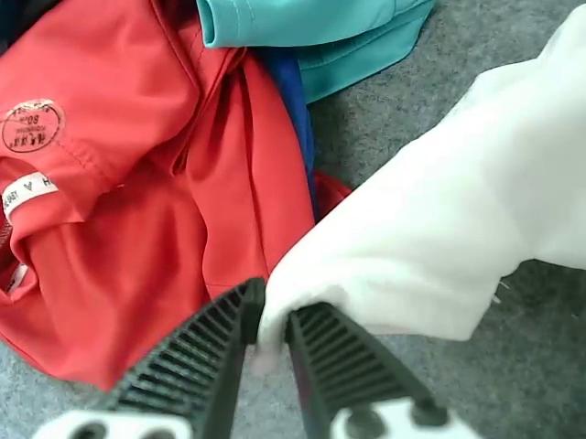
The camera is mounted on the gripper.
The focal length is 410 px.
The camera sees the surface at column 408, row 105 at a depth of 9 inches.
Looking through the camera, the surface at column 55, row 384 is about 11 inches away.
Looking through the camera, the surface at column 423, row 404 is about 3 inches away.
Comparing the surface at column 252, row 33 and the surface at column 276, row 337, the smaller distance from the camera belongs to the surface at column 276, row 337.
Along the camera's viewing axis, the surface at column 370, row 58 is 9 inches out.
The distance of the surface at column 192, row 117 from the surface at column 370, row 58 is about 4 inches.
